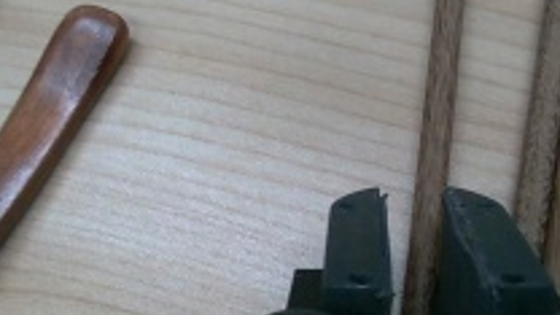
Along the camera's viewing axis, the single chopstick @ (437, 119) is 12.5cm out.
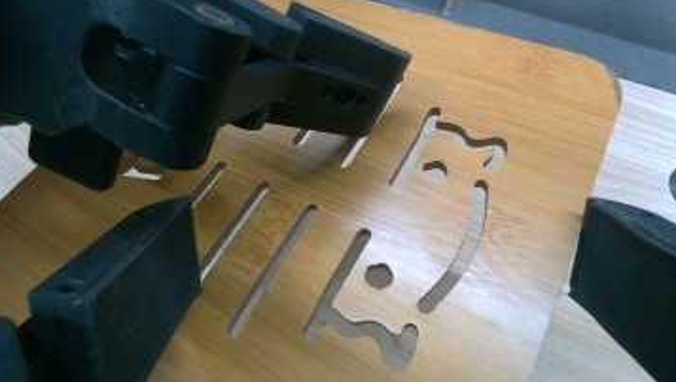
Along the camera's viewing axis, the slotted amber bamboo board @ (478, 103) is 9.9cm out.
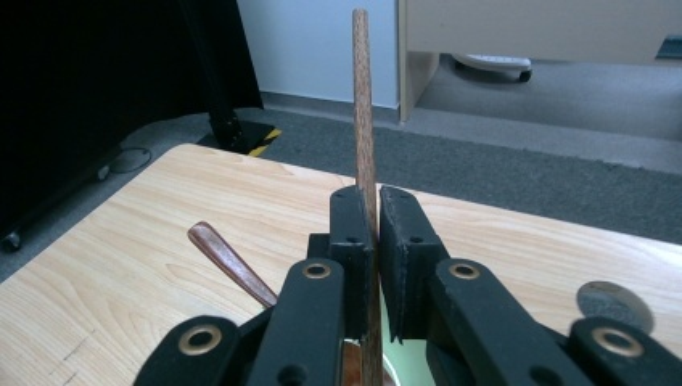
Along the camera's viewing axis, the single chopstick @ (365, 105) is 13.0cm out.
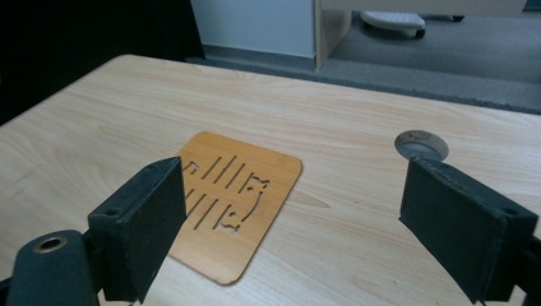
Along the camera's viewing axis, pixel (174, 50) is 149.0cm out.
